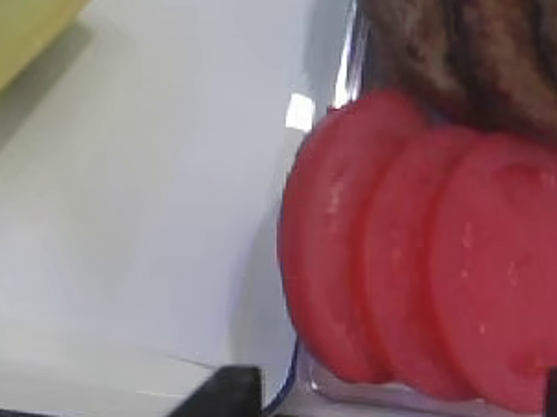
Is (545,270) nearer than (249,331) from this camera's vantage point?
Yes

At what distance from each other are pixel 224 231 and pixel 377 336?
3.18 inches

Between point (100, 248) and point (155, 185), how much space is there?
27mm

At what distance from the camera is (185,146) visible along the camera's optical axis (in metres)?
0.30

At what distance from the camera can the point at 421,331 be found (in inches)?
9.35

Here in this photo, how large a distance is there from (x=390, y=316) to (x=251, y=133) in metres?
0.09

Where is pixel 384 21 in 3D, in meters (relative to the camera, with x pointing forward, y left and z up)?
(0.245, -0.029, 0.051)

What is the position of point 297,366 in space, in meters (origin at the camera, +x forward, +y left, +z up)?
(0.266, -0.006, -0.047)

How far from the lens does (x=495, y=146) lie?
0.25 m

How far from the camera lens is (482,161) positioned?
0.25 metres

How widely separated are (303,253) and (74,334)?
0.339 ft

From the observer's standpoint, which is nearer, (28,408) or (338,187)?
(338,187)

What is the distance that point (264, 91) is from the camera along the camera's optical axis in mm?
303

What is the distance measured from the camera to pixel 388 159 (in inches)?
9.59

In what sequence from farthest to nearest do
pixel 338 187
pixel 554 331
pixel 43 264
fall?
1. pixel 43 264
2. pixel 554 331
3. pixel 338 187

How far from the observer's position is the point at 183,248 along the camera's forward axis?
0.30 m

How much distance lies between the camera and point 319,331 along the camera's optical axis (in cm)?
22.9

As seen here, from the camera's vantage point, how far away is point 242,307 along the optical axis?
0.29m

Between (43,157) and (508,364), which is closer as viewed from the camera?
(508,364)

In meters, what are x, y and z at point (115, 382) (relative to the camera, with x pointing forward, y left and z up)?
(0.285, 0.049, -0.054)

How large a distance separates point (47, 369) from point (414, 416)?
11.4 cm

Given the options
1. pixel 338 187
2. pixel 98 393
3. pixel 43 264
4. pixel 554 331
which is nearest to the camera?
pixel 338 187

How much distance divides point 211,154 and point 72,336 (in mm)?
72
